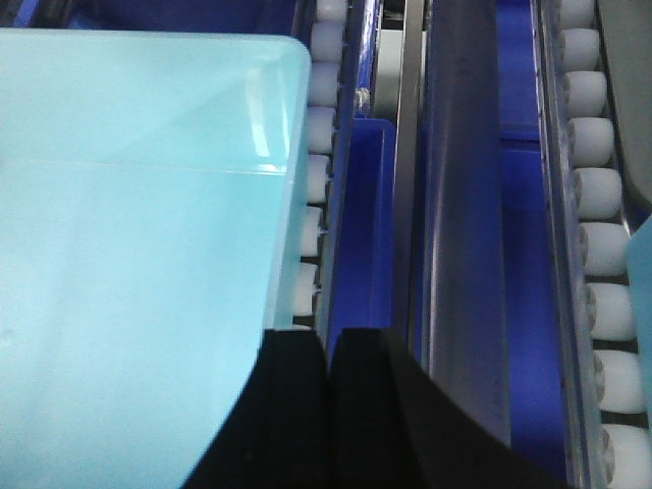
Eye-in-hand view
Pick the nearer of the spot at pixel (204, 74) and the spot at pixel (229, 173). -> That's the spot at pixel (204, 74).
What's the camera's distance to the spot at pixel (595, 435)? Answer in inches. Roughly is fine. -> Roughly 10 in.
distance from camera to the spot at pixel (199, 170)? Answer in inches. Roughly is fine. -> Close to 12 in.
How much distance lies between the spot at pixel (216, 418) and the spot at pixel (204, 74), point to point? Answer in inches. Roughly is fine. -> About 7 in, straight-line.
How much is the distance from the spot at pixel (229, 173) to the spot at pixel (633, 323)? Answer in inches. Roughly is fine. -> Somewhere around 9 in.
I want to know how far the spot at pixel (463, 340) is from the camera. Answer in inches. Roughly is fine. -> 10 in, roughly.
